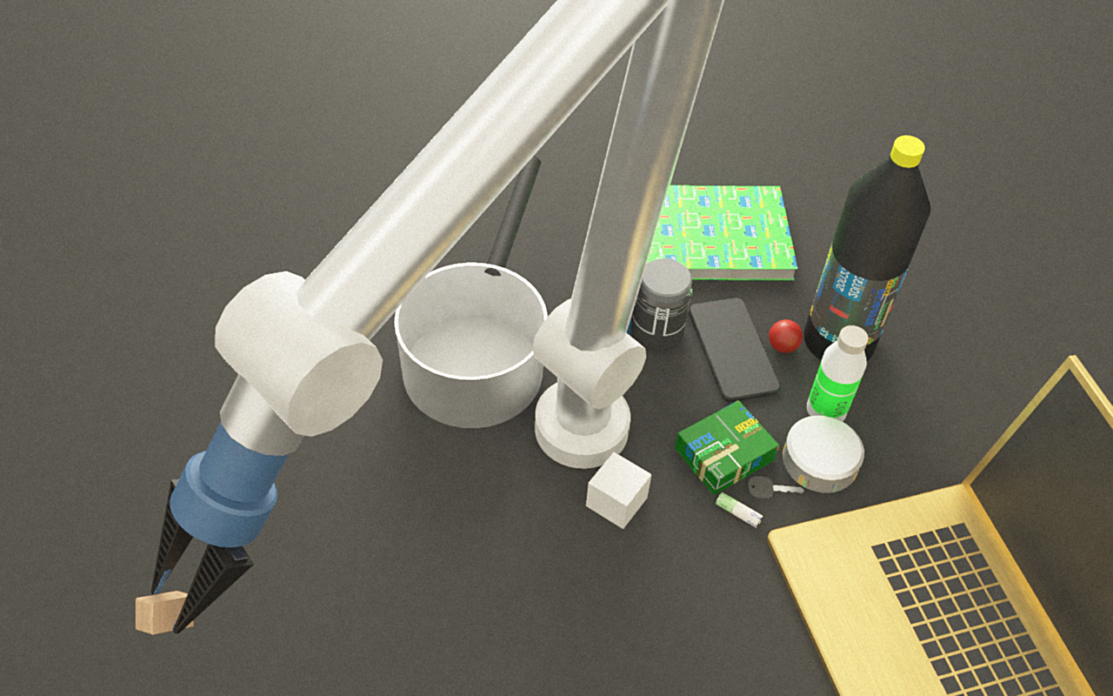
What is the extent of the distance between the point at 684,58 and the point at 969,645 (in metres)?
0.652

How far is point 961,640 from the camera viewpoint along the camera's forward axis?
1.152 metres

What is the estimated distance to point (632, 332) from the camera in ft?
4.569

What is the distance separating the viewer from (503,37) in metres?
1.765

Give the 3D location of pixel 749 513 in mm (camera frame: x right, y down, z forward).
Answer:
(208, 178, 1233)

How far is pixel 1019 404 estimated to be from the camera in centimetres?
135.8

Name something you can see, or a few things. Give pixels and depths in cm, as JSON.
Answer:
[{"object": "battery", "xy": [739, 510], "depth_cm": 123.7}, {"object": "cube", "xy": [618, 490], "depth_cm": 120.6}]

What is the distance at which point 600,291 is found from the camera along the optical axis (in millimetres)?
1103

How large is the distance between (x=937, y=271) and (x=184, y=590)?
0.992m

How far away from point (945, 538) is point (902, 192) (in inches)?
14.58

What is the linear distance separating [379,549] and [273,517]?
122 millimetres

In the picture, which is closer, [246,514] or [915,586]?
[246,514]

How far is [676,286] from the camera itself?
51.88 inches

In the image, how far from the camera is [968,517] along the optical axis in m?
1.244

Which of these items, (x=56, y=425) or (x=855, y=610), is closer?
(x=855, y=610)

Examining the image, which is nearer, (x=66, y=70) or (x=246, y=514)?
(x=246, y=514)

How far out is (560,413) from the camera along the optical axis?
125.7 centimetres

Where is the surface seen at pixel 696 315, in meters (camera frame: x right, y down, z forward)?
(0.172, -0.040, 1.415)
